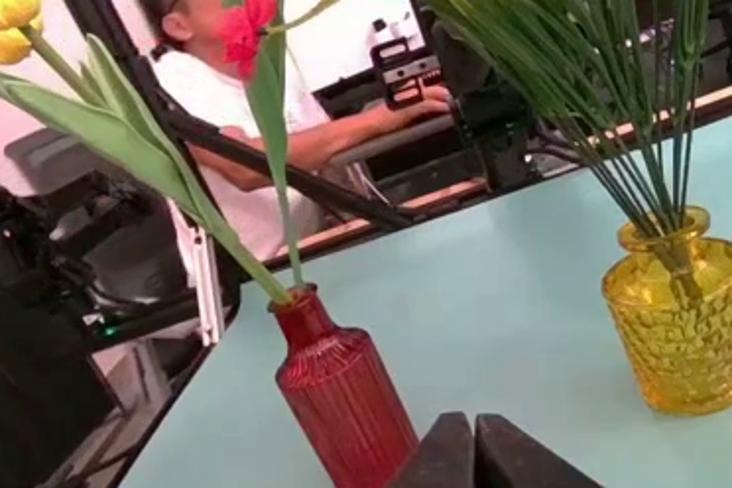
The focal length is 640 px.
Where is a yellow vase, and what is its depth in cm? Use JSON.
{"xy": [675, 288], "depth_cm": 30.4}
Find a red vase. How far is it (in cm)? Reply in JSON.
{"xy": [335, 382], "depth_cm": 34.4}
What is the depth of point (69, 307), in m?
0.84
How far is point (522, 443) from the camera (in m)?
0.09
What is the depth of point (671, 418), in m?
0.34
